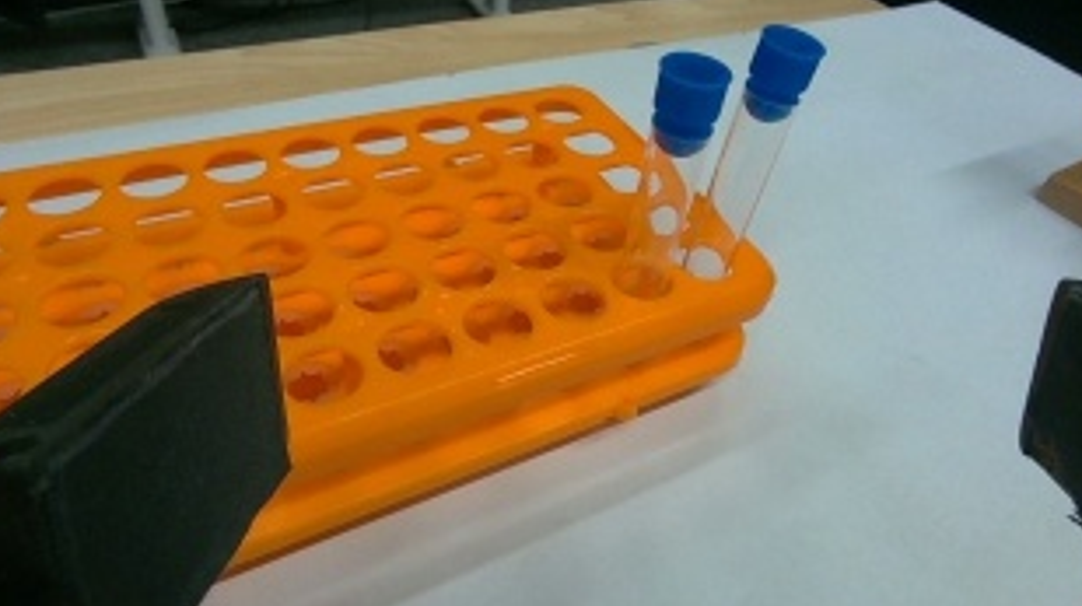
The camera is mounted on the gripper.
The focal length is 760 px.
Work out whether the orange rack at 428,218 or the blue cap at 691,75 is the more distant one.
orange rack
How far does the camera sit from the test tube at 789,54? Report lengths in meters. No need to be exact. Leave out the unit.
0.18
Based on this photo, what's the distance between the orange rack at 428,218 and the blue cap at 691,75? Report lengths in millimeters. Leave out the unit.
95
